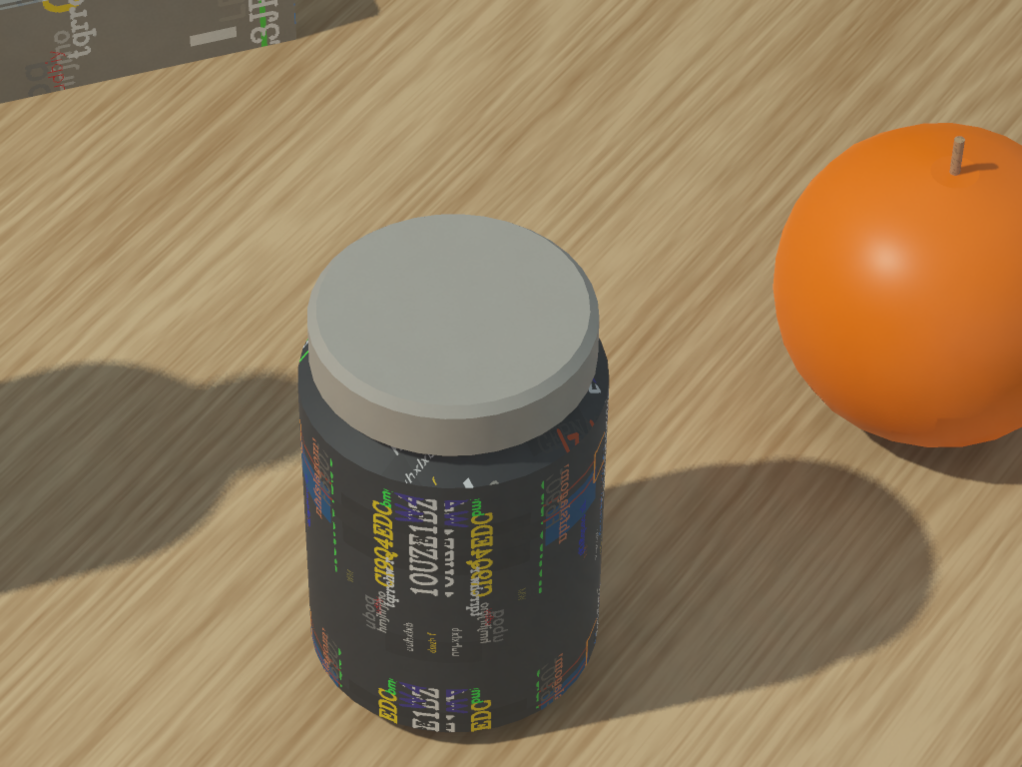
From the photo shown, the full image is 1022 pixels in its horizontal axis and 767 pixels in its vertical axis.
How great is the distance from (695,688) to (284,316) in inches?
6.25

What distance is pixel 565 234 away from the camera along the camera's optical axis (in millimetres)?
849

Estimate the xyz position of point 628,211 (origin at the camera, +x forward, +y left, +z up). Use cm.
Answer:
(85.5, -3.1, 4.6)

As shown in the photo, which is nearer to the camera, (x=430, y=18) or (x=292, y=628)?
(x=292, y=628)

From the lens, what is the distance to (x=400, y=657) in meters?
0.708

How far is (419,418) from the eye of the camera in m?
0.655

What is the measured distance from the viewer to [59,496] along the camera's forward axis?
78.1 centimetres

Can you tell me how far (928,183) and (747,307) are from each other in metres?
0.089

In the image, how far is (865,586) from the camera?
0.763m

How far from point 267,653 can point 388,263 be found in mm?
113

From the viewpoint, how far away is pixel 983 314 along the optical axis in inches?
29.28

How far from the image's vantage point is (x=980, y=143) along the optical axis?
76.6cm

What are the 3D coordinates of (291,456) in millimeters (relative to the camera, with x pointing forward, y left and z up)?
(791, 54, -18)

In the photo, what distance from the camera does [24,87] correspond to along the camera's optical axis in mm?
882

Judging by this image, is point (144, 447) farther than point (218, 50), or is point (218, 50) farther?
point (218, 50)

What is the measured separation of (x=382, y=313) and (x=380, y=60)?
0.238 metres

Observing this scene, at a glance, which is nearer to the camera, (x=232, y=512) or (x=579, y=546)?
(x=579, y=546)
